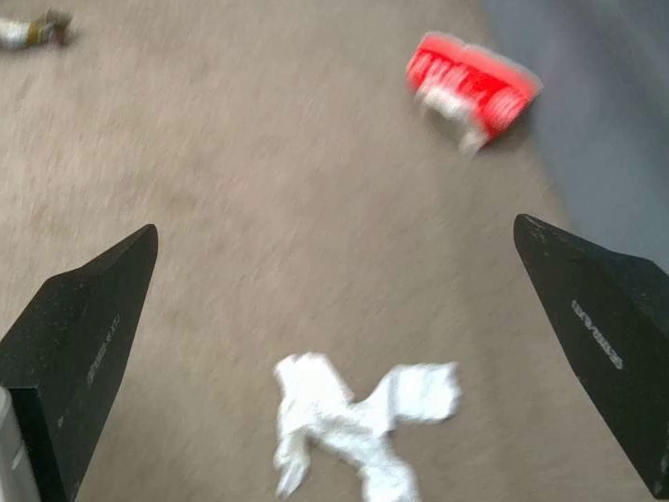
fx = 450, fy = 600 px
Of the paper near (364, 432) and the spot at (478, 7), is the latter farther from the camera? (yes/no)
yes
